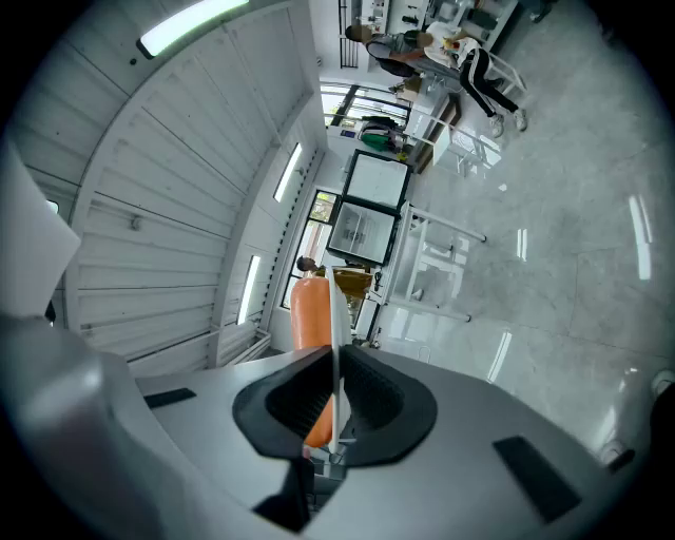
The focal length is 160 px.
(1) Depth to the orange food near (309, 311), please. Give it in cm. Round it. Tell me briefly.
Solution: Relative to the camera, the orange food near (309, 311) sits at a depth of 13 cm.
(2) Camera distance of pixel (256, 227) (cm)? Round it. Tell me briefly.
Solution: Pixel (256, 227) lies at roughly 271 cm from the camera.
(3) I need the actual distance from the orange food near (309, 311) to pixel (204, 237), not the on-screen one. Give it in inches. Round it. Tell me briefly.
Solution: The orange food near (309, 311) and pixel (204, 237) sit about 90 in from each other.
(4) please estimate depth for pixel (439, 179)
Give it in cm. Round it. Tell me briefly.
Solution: Along the camera's viewing axis, pixel (439, 179) is 215 cm out.
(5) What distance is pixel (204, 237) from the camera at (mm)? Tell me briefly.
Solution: Pixel (204, 237) sits 1628 mm from the camera.
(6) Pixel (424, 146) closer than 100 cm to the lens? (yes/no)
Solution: no
